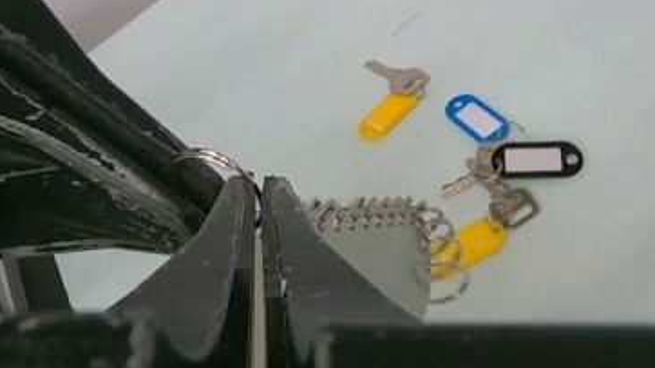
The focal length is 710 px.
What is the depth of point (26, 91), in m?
0.161
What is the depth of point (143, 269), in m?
0.483
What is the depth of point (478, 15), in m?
0.494
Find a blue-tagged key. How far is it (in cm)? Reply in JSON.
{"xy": [467, 113], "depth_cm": 44.3}
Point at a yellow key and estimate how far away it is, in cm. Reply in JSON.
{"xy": [395, 107], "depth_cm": 47.0}
